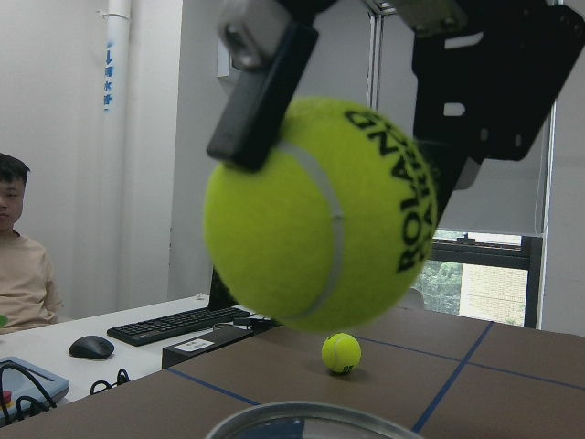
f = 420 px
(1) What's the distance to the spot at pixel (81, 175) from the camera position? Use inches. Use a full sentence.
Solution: The z-distance from the camera to the spot at pixel (81, 175) is 92.4 inches.
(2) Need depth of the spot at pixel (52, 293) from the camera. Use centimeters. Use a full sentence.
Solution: Relative to the camera, the spot at pixel (52, 293) sits at a depth of 168.6 centimeters.
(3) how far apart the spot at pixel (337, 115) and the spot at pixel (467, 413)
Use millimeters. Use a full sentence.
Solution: The distance from the spot at pixel (337, 115) to the spot at pixel (467, 413) is 636 millimeters.
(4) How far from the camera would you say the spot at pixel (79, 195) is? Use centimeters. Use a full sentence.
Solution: From the lens, the spot at pixel (79, 195) is about 234.6 centimeters away.
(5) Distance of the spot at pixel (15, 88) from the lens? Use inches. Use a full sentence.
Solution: The distance from the camera to the spot at pixel (15, 88) is 79.9 inches.
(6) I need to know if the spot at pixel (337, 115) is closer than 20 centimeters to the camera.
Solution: Yes.
